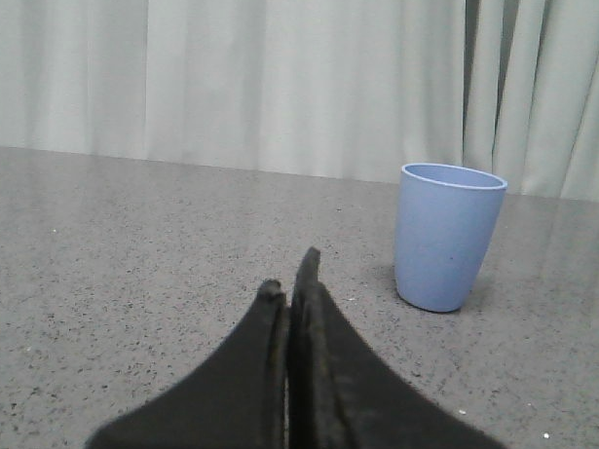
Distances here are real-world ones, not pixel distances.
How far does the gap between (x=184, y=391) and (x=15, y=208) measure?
0.52m

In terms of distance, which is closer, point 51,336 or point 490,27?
point 51,336

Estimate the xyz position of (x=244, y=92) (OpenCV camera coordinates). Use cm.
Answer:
(-8.6, -20.9, 74.7)

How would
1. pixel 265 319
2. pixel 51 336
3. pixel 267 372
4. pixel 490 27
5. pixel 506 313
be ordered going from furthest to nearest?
pixel 490 27 > pixel 506 313 > pixel 51 336 > pixel 265 319 > pixel 267 372

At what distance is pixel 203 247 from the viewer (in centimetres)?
45.9

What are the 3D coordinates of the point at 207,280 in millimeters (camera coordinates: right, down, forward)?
(-75, 46, 393)

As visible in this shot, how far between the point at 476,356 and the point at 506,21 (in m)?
0.60

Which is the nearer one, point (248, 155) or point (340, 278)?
point (340, 278)

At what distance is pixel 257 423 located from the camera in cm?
6.1

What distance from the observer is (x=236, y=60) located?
730mm

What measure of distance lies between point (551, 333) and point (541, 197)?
51.7cm

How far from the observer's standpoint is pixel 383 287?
1.360ft

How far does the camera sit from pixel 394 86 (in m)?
0.74

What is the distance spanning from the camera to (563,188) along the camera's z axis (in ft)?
2.68

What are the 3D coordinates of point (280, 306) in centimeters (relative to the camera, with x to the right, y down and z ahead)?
(-0.4, 1.8, 10.8)

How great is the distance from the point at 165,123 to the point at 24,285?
0.45m

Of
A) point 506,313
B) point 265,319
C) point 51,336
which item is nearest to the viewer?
point 265,319

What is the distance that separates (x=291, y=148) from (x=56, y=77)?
376 mm

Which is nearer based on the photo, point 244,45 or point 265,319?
point 265,319

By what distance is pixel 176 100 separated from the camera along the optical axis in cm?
74.4

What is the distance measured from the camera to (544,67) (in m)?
0.76

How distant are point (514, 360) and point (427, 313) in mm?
71

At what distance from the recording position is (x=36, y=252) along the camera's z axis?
1.352ft
